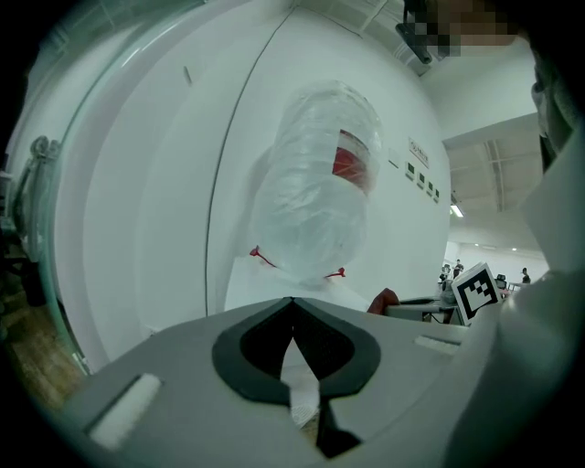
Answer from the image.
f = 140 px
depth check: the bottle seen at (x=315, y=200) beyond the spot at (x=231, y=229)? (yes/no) no
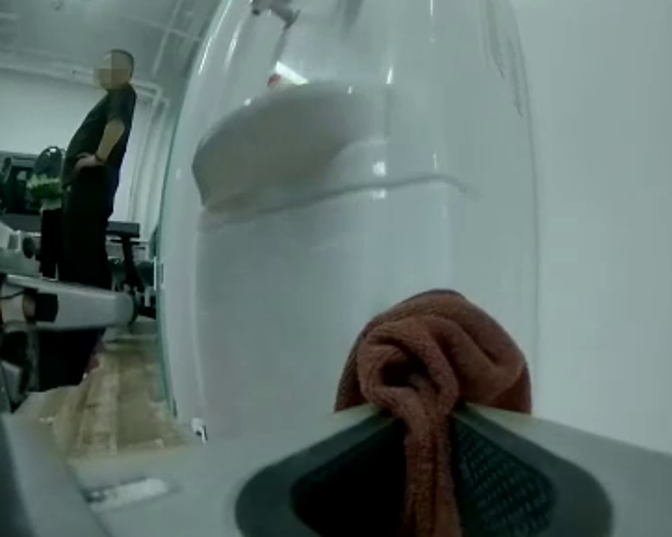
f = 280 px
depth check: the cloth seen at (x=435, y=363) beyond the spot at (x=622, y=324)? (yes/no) no
